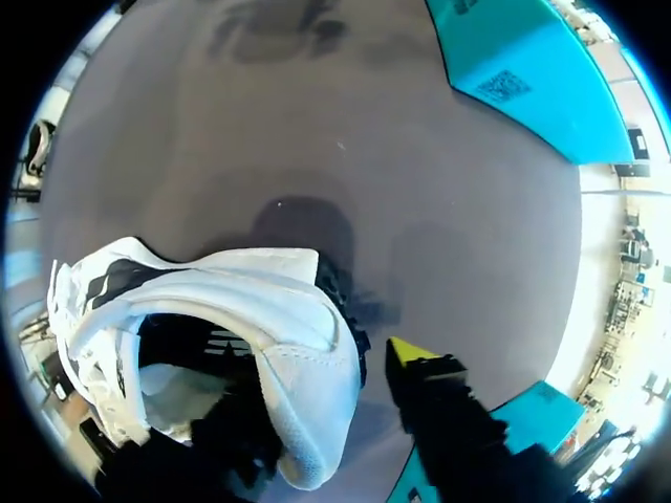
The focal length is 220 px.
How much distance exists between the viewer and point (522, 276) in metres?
0.194

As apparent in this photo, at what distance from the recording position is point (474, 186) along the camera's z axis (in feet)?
0.541

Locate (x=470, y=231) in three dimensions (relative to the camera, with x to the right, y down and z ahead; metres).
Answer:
(0.103, -0.023, 0.170)

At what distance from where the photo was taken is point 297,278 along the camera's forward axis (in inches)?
4.47

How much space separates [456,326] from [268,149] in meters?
0.213

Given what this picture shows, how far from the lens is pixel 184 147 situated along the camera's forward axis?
0.116 metres

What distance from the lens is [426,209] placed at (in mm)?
159

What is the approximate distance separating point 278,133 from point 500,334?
0.291 metres

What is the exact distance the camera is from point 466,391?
0.067 meters

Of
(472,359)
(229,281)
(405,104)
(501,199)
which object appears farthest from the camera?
(472,359)

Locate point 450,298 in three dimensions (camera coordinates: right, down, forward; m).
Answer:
(0.086, 0.035, 0.174)

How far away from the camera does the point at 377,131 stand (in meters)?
0.143

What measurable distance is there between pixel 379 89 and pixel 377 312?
0.583ft

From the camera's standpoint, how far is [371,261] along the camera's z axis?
0.156 meters

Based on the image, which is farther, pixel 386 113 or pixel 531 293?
pixel 531 293

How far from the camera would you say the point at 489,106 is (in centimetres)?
15.8

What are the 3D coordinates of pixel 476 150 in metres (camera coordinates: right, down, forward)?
(0.116, -0.098, 0.161)

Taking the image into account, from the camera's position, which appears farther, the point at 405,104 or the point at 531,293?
the point at 531,293

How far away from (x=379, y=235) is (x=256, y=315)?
10.7 cm

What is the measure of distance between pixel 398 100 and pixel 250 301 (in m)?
0.176

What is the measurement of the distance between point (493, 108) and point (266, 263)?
0.263 meters

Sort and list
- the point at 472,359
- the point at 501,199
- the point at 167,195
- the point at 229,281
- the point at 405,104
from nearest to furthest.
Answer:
the point at 229,281 → the point at 167,195 → the point at 405,104 → the point at 501,199 → the point at 472,359

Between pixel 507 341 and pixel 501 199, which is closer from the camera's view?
pixel 501 199
